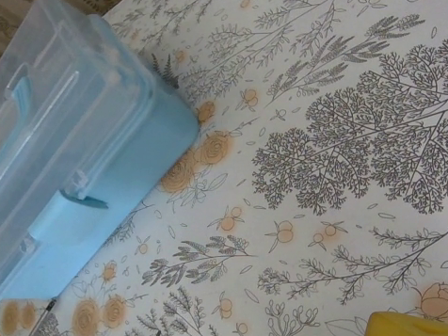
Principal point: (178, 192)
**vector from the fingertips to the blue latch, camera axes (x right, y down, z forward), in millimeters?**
(-93, -18, 201)

